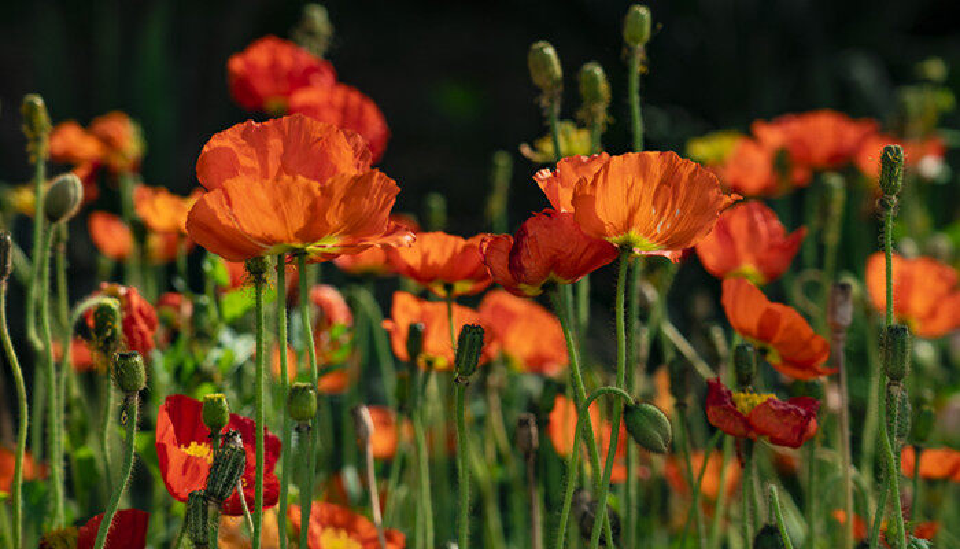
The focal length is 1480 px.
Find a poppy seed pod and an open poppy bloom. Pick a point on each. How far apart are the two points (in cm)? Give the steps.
Poppy seed pod: at (468, 352), depth: about 51.4 cm
Open poppy bloom: at (291, 194), depth: about 47.9 cm
Gap across the image: about 7.8 cm
Depth gap = 51.4 - 47.9 = 3.5 cm
Distance = sqrt(gap across the image^2 + depth gap^2) = sqrt(7.8^2 + 3.5^2) = 8.5 cm
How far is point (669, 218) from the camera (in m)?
0.522
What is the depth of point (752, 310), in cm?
61.9
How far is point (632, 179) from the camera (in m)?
0.516
